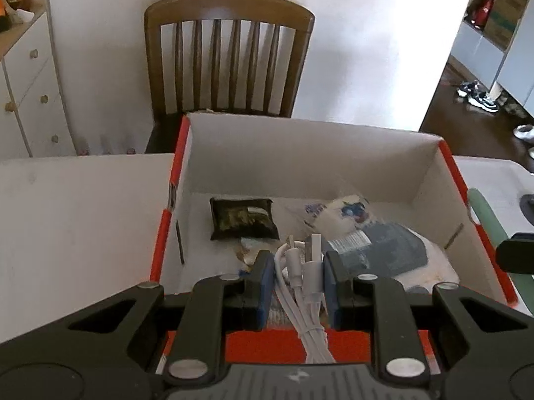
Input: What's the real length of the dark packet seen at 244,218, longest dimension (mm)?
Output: 60 mm
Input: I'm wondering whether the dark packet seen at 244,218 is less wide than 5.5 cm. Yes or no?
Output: yes
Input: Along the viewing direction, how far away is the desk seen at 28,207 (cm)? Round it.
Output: 35 cm
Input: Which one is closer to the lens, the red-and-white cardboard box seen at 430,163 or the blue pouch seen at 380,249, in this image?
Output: the blue pouch
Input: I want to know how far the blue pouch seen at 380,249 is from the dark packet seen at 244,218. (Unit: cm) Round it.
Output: 14 cm
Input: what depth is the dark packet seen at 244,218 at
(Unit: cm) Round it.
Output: 36 cm
